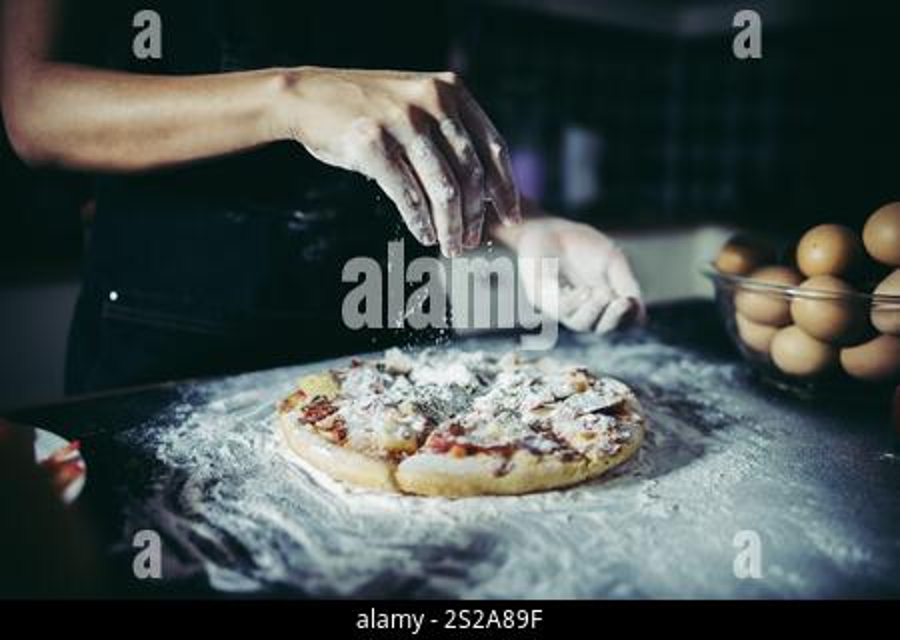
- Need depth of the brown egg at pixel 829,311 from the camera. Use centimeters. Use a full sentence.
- The distance from the camera to the brown egg at pixel 829,311 comes out to 71.5 cm.
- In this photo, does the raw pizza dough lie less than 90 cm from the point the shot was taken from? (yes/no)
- yes
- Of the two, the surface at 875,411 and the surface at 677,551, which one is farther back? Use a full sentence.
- Of the two, the surface at 875,411 and the surface at 677,551, the farther is the surface at 875,411.
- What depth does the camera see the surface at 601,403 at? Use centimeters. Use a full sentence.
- The range from the camera to the surface at 601,403 is 70.4 cm.
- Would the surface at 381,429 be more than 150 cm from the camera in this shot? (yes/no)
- no
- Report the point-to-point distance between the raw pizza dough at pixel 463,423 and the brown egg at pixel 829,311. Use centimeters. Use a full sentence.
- Taking depth into account, the raw pizza dough at pixel 463,423 and the brown egg at pixel 829,311 are 25.5 cm apart.
